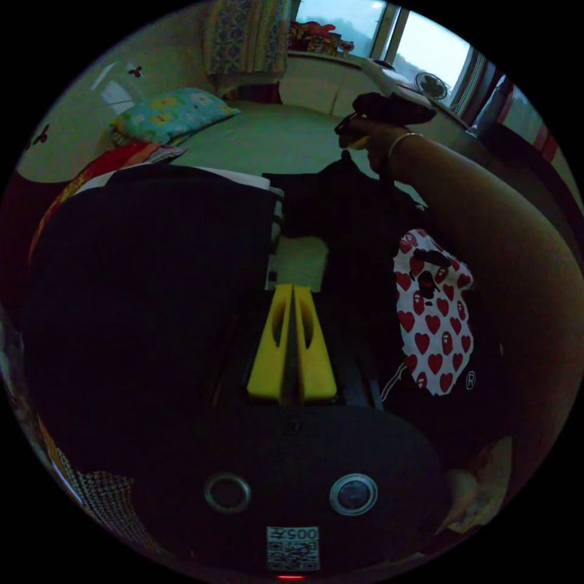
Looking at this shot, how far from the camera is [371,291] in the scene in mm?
316

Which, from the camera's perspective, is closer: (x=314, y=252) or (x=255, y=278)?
(x=255, y=278)

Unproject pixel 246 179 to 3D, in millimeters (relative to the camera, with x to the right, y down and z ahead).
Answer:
(-68, -168, 205)

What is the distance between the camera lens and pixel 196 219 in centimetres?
13.5

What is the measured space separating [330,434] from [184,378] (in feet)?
0.439

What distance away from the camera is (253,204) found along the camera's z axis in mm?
170

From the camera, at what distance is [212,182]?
0.474ft

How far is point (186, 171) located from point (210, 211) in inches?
2.89

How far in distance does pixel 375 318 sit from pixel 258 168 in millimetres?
506

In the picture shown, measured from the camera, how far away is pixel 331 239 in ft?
1.080

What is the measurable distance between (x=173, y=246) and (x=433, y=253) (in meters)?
0.526

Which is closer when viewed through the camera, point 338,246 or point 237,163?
point 338,246

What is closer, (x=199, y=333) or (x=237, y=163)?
(x=199, y=333)

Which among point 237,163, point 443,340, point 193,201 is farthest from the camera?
point 237,163

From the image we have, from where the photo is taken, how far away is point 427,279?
0.347 metres

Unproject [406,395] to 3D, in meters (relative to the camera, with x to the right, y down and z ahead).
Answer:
(0.219, 0.192, 0.259)

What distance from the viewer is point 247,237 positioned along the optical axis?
16.6 centimetres

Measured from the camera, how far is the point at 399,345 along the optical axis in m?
0.290

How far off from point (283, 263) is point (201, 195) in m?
0.191

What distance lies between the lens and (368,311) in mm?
303

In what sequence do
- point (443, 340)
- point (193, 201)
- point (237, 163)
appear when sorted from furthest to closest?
point (237, 163), point (443, 340), point (193, 201)

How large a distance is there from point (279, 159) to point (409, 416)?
2.508 feet

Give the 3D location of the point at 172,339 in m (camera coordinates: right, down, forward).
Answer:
(-0.103, 0.036, 0.120)
